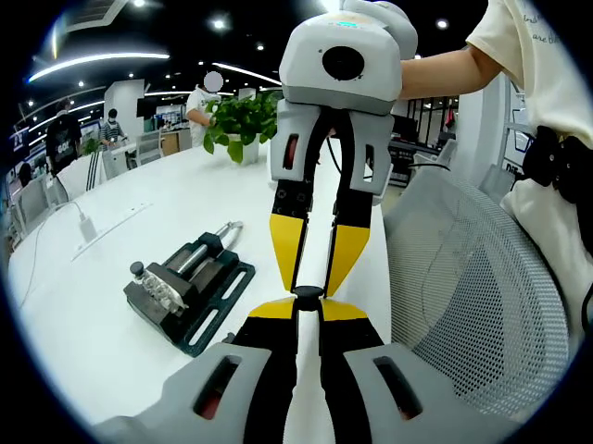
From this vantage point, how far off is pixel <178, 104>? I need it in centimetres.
428.0 cm
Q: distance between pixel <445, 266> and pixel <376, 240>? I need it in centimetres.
15.2 cm
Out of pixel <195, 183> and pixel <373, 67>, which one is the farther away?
pixel <195, 183>
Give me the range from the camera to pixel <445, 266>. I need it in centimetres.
19.9 cm
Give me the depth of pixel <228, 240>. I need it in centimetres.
31.8 cm
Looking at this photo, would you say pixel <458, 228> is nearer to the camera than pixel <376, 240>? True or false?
true
